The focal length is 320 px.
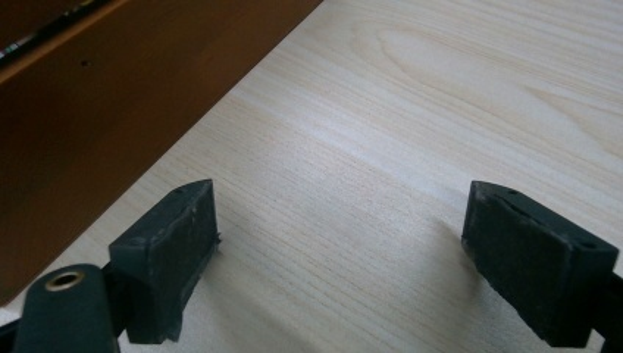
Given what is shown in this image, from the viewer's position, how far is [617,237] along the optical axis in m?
0.102

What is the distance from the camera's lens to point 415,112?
12.9 centimetres

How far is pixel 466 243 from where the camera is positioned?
9.9 cm

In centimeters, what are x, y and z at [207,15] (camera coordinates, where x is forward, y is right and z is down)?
(10.6, -3.4, -5.4)

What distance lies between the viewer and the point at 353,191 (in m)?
0.111

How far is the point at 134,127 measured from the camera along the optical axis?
0.102 m

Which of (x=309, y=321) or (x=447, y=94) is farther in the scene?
(x=447, y=94)

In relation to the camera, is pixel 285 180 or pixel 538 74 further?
pixel 538 74

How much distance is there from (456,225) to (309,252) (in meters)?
0.049

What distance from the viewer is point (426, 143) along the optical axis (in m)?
0.121

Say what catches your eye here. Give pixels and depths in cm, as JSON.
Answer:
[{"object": "box wall", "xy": [94, 111], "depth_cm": 8.8}]

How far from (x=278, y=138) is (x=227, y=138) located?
20 mm

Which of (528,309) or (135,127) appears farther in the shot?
(135,127)

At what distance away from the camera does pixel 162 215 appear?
0.068 metres

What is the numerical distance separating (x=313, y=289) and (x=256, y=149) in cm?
5.5

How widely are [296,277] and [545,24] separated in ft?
0.561

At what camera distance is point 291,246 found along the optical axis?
0.102 meters

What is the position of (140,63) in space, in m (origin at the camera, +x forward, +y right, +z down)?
(0.093, -0.050, -0.033)
